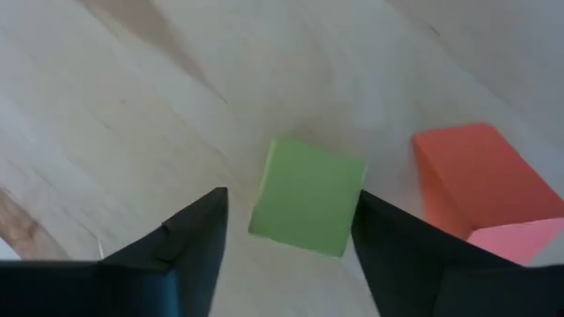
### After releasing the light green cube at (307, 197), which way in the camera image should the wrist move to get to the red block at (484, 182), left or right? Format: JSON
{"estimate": "right"}

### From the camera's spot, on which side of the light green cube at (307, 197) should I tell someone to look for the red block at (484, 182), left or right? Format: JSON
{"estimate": "right"}

